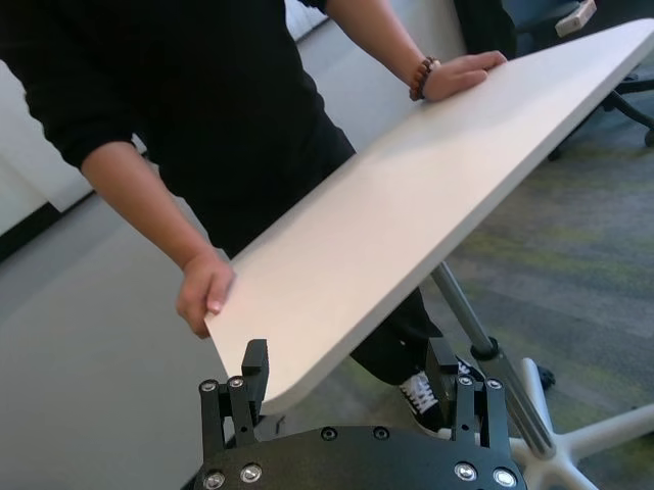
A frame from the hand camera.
nearer the camera, the table at 409,204 or the spot at 134,264 ... the table at 409,204
the spot at 325,422 depth (from camera) ... 1347 mm
the spot at 252,330 or the spot at 259,459 nearer camera ... the spot at 259,459
estimated depth of the spot at 525,366 ... 1006 mm
real distance the spot at 252,330 to the table at 409,204 ... 219 mm
greater camera distance (the spot at 118,133, the spot at 207,389) ... the spot at 118,133
direct distance the spot at 325,422–the spot at 259,459 ... 1349 mm
